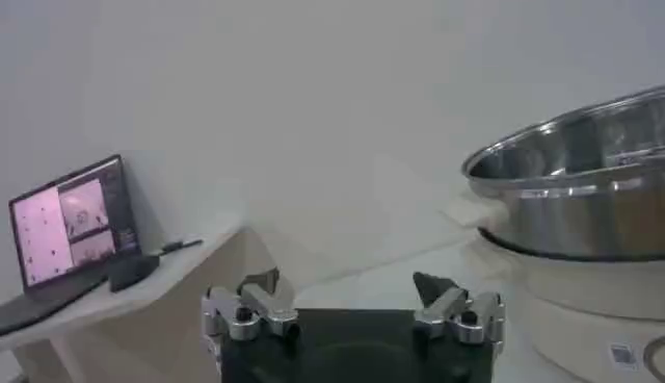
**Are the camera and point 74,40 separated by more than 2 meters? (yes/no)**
no

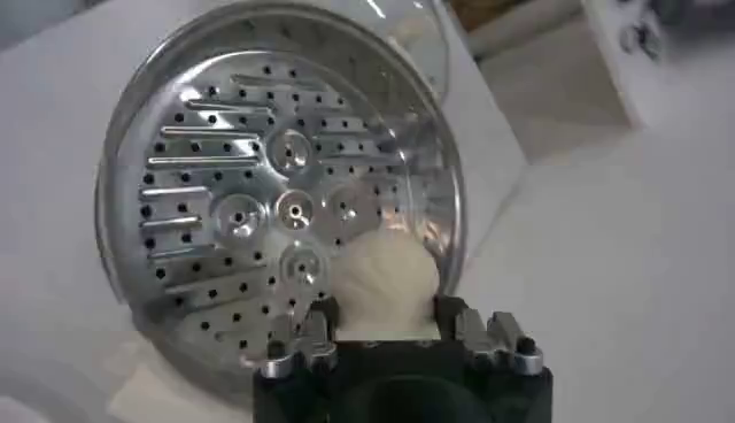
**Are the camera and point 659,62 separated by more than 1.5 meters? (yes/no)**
no

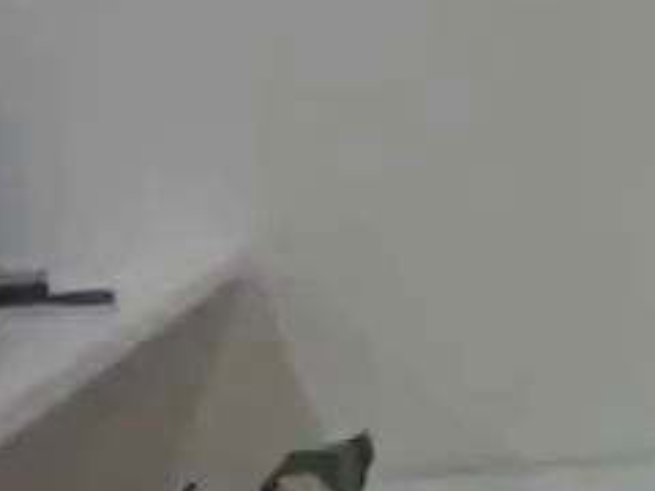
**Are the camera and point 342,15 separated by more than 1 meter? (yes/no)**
no

